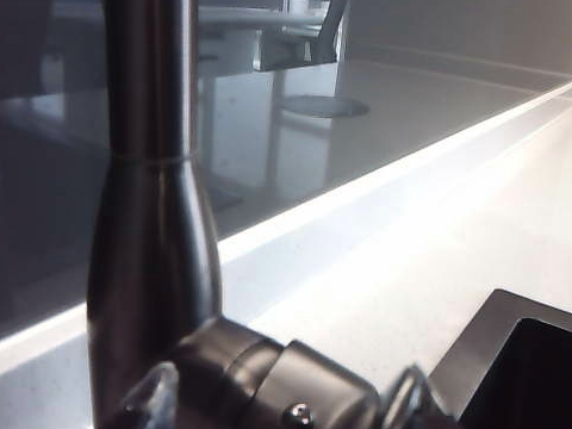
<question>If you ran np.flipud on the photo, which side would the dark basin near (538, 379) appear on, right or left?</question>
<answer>right</answer>
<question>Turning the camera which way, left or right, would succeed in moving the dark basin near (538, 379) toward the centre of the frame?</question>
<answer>right</answer>
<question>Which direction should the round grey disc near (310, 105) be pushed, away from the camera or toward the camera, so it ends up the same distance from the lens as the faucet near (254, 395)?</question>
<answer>toward the camera</answer>
